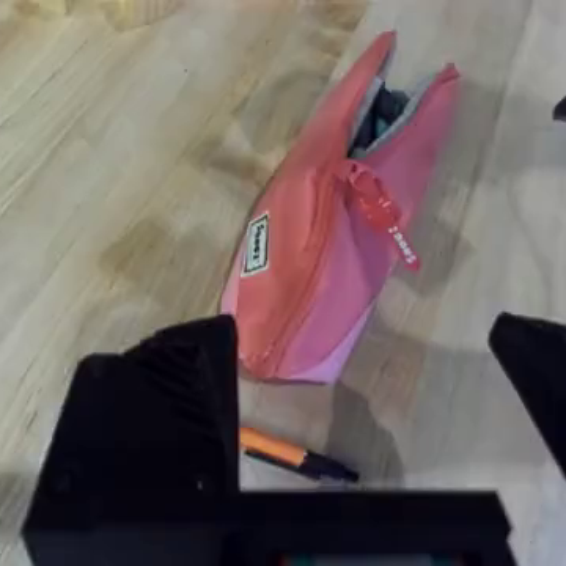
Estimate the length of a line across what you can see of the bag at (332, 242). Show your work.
Physical span ≈ 20.8 cm
Edges: (253, 375), (432, 77)
Apparent span = √((432 − 253)² + (375 − 77)²) = 348 px
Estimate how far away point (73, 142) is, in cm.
37.7
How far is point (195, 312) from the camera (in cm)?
34.7
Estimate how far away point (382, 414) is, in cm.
34.5
